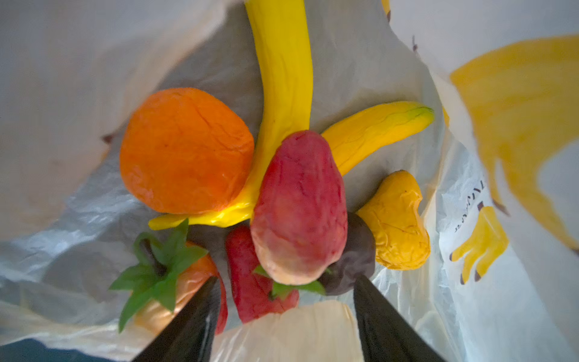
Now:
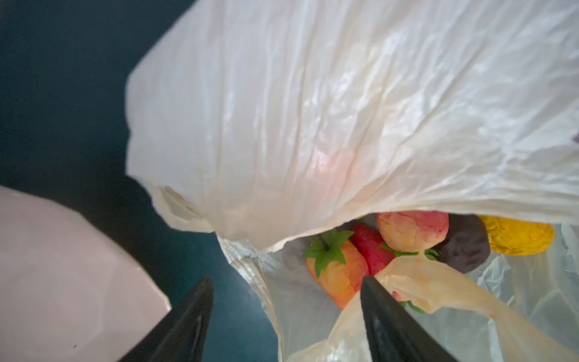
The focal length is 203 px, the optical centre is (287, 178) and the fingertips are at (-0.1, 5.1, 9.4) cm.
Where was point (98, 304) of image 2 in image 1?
out of view
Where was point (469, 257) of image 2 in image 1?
[353, 279]
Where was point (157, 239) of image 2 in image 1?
out of view
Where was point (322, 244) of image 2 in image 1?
[153, 266]
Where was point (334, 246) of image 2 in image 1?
[174, 270]
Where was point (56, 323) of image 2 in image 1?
out of view
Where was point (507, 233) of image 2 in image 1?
[393, 251]
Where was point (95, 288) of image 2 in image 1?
out of view
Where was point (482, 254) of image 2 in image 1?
[367, 273]
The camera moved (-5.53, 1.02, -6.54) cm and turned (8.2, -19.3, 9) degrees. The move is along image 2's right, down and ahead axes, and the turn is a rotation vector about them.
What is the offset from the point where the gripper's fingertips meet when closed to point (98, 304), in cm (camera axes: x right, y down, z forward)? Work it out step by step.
Match in image 1: out of view, so can't triangulate
Depth ≈ 17.4 cm
Right of the camera ≈ -16.2 cm
Down from the camera ≈ 10.2 cm
Offset = (right, down, depth) − fingertips = (-16.2, 10.2, 17.4) − (-0.1, 5.1, 9.4) = (-16.1, 5.1, 8.0) cm
Between the fingers? no
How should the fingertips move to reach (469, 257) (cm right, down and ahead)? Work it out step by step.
Match in image 1: (353, 279)
Lens distortion: small
Without the rotation = (353, 279) rotated by (-8.2, 19.3, -9) degrees = (479, 325)
Disparity in y = 325 − 257 = 68 px
Pixels from centre = 325 − 178 = 147 px
Depth = (focal length × move down − pixels from centre × move ahead) / disparity = (203 × 1.02 − 147 × (-6.54)) / 68 = (207.06 − (-961.38)) / 68 = 1168.44 / 68 = 17.2 cm
Right of the camera ≈ 15.5 cm
Down from the camera ≈ 6.3 cm
Offset = (right, down, depth) − fingertips = (15.5, 6.3, 17.2) − (-0.1, 5.1, 9.4) = (15.6, 1.2, 7.8) cm
Between the fingers? no
